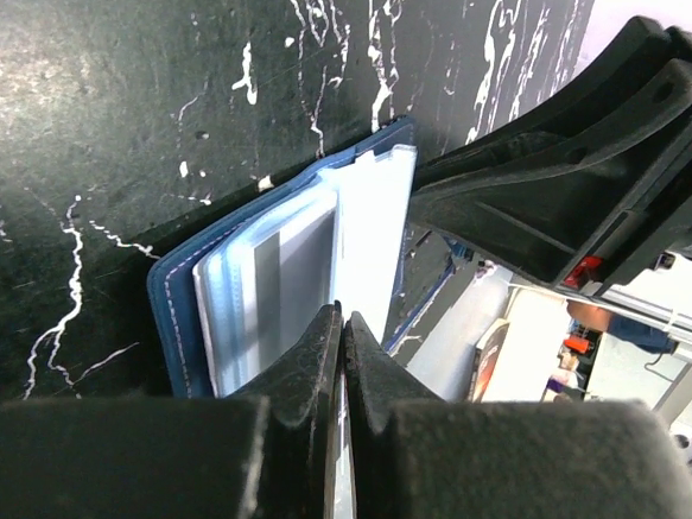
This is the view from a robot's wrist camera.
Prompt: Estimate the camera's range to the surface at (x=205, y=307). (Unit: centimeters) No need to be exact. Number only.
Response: 12

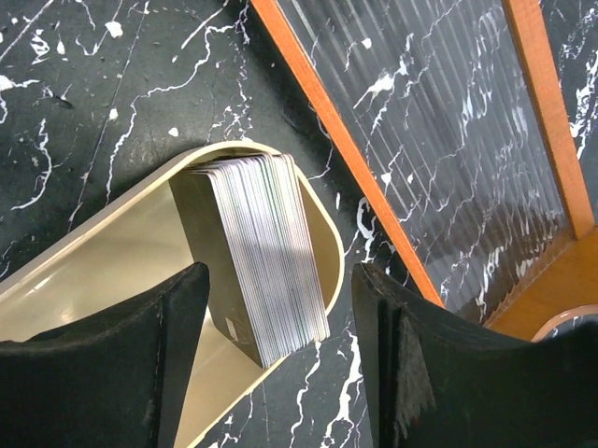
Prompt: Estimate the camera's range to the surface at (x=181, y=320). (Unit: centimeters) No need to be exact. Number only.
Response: 11

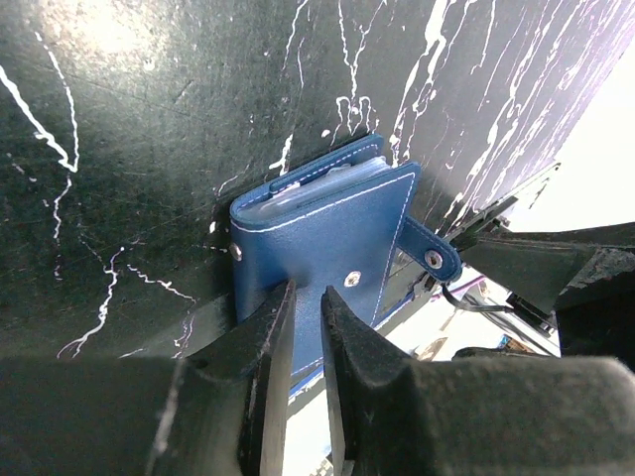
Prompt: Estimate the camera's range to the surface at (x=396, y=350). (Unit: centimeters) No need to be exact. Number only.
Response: 9

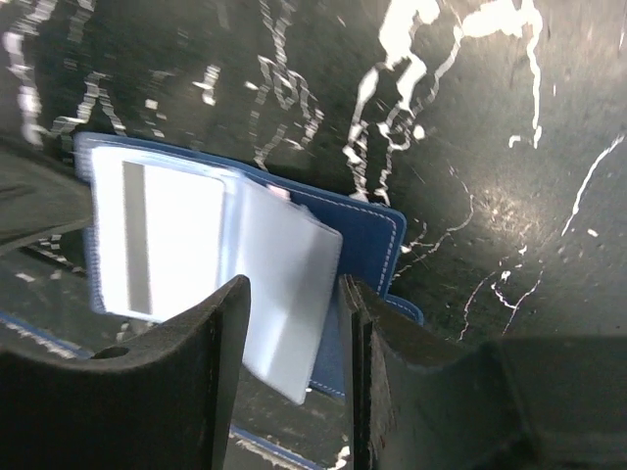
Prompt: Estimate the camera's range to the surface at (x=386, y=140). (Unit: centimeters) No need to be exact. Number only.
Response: 16

